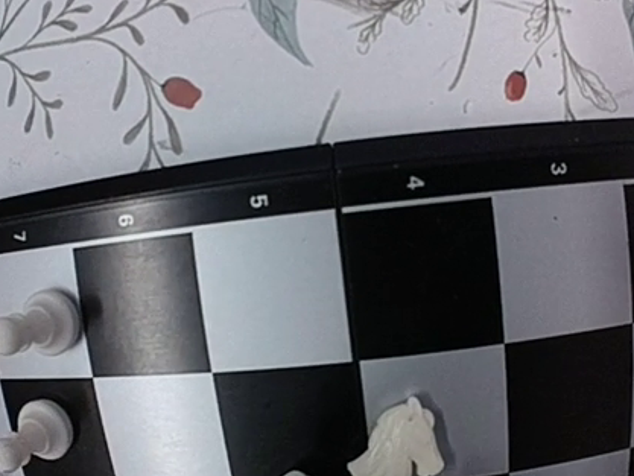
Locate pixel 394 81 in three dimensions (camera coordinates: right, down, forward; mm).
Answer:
(19, -38, 121)

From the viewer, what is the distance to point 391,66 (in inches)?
4.77

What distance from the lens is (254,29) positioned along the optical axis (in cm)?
12.4

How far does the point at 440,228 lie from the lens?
105mm

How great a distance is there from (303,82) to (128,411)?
90mm

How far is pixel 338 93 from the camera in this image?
4.83 inches

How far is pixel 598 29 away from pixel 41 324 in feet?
0.51

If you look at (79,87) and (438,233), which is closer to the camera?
(438,233)

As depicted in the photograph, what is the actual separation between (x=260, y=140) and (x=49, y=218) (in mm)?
56

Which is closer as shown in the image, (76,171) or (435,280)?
(435,280)

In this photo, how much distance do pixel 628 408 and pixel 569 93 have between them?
0.258 ft

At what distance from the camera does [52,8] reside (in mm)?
130

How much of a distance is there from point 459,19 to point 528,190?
49 mm

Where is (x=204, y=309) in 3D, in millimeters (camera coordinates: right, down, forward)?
(-25, 16, 111)

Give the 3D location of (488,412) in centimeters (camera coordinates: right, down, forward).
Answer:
(3.7, 3.8, 10.5)

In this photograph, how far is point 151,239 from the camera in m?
0.11

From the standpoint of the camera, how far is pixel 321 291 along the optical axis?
0.11 meters

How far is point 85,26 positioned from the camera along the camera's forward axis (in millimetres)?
129

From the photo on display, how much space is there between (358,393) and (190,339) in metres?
0.04

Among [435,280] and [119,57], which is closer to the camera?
[435,280]

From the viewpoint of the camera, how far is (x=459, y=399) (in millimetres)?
106
